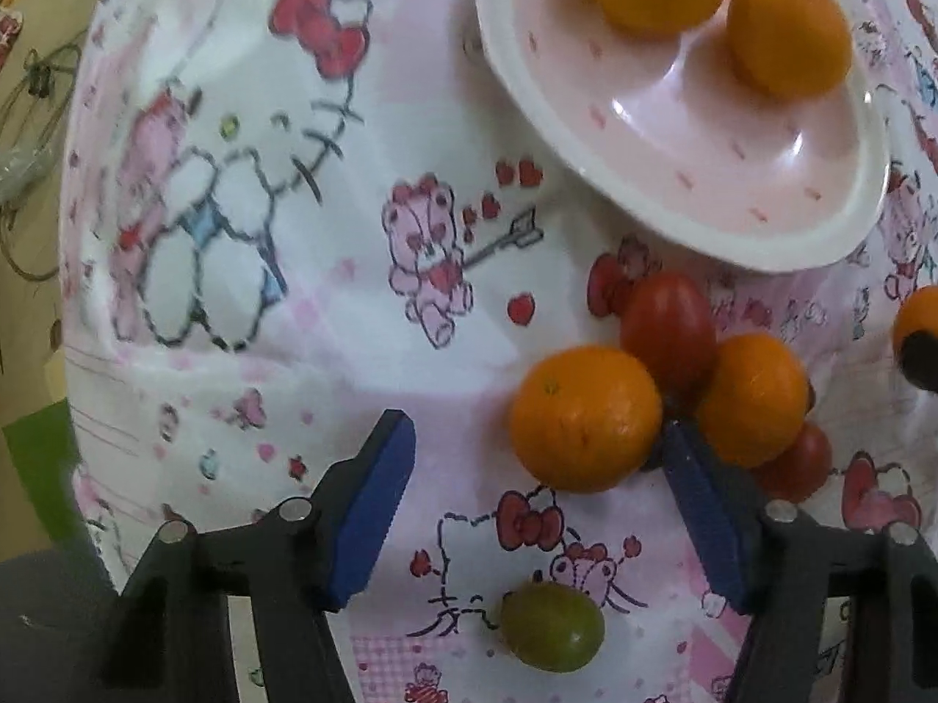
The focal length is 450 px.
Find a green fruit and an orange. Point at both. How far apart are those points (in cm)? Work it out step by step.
Green fruit: pixel (553, 630), depth ~ 10.6 cm
Orange: pixel (586, 417), depth ~ 11.2 cm
Difference in the image plane ~ 6.6 cm
Depth difference = 11.2 - 10.6 = 0.6 cm
Distance = sqrt(difference in the image plane**2 + depth difference**2) = sqrt(6.6**2 + 0.6**2) = 6.6 cm
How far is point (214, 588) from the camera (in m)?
0.055
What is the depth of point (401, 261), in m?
0.131
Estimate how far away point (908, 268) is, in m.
0.168
